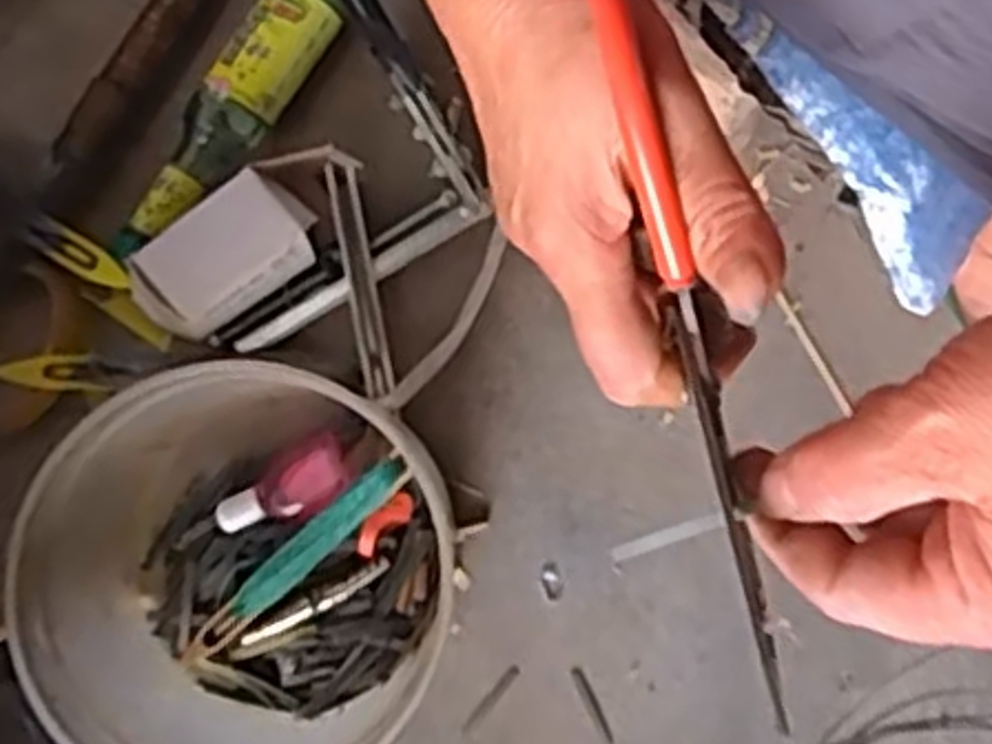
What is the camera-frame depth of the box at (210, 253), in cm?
58.4
